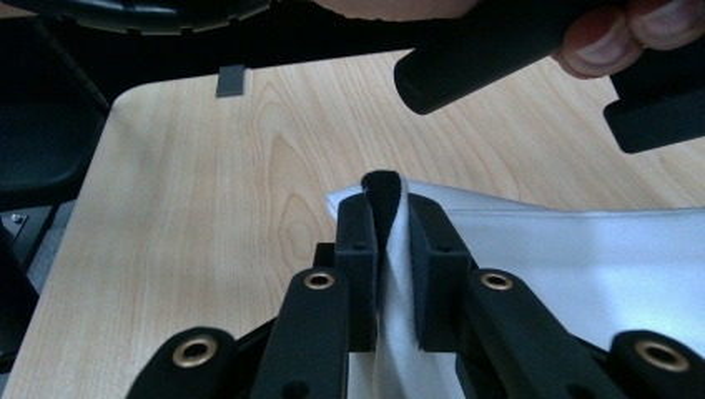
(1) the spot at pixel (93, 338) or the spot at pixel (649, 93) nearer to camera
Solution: The spot at pixel (649, 93)
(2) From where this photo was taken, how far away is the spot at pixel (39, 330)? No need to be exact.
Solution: 6 inches
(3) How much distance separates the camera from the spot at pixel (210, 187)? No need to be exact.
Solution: 9 inches
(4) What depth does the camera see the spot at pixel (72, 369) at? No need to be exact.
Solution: 6 inches
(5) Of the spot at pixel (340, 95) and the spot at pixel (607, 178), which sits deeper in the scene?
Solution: The spot at pixel (340, 95)
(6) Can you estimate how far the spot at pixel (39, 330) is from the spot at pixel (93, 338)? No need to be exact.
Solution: 1 inch
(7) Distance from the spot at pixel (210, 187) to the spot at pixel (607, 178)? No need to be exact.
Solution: 9 inches
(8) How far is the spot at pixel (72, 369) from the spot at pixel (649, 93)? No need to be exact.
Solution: 9 inches
